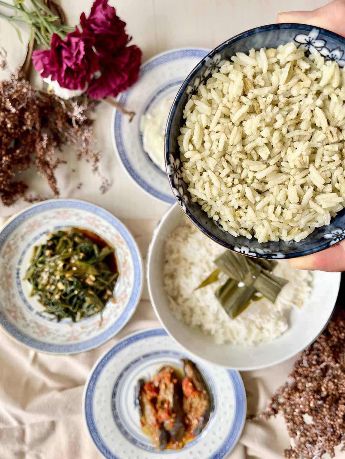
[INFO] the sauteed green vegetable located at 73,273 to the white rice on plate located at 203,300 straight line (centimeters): 14.7
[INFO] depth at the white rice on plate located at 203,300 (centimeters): 60.0
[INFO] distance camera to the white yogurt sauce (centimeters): 61.6
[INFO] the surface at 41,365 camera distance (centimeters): 65.5
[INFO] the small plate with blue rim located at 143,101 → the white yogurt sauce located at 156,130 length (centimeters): 3.4
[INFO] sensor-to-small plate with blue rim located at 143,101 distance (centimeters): 61.8
